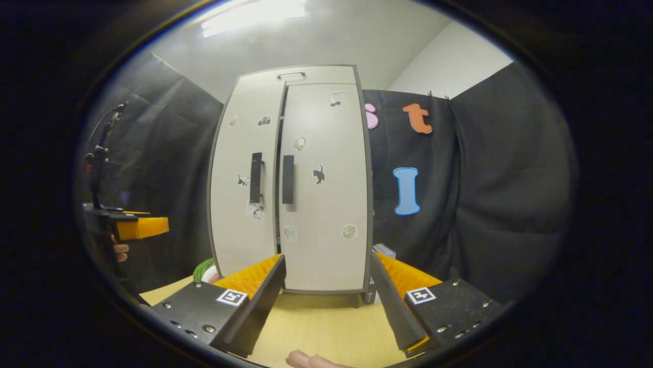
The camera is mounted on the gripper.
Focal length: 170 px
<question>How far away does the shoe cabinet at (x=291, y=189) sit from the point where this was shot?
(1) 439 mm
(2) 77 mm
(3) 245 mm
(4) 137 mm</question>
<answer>(1) 439 mm</answer>
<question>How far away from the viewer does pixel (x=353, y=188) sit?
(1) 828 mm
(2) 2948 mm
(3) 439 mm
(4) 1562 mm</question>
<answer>(3) 439 mm</answer>
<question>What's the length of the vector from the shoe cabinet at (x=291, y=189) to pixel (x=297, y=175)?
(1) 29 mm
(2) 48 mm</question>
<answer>(2) 48 mm</answer>
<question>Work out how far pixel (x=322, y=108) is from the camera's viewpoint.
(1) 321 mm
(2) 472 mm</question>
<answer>(2) 472 mm</answer>
